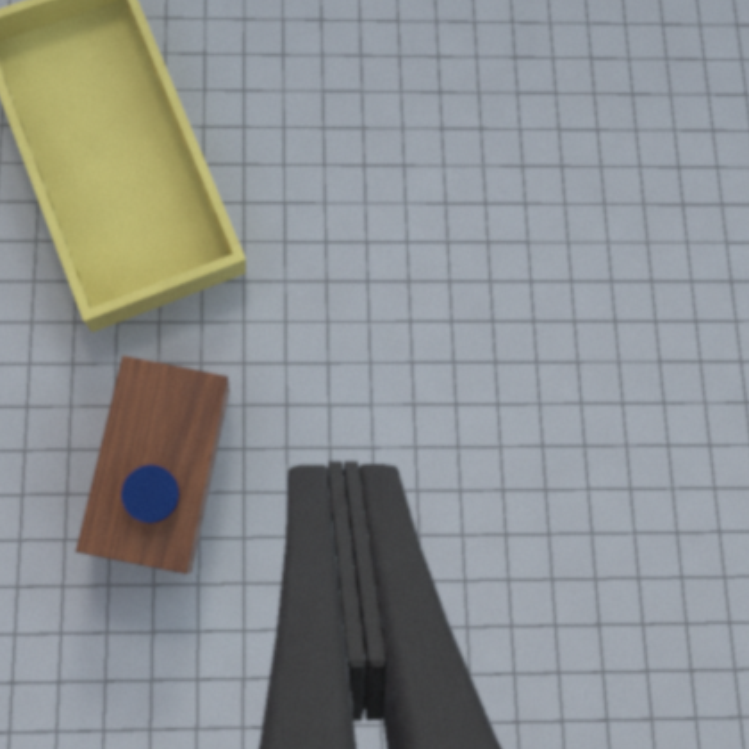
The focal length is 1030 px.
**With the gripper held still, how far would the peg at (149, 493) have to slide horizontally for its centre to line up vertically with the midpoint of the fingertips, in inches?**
1.7

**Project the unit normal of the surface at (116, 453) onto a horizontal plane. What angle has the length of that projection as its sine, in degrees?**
0

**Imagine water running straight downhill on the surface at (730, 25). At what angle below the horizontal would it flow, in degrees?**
0

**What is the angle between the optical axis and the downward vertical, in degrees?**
12

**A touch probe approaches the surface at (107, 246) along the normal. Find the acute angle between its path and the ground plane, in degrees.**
90

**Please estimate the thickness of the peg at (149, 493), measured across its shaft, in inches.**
0.7

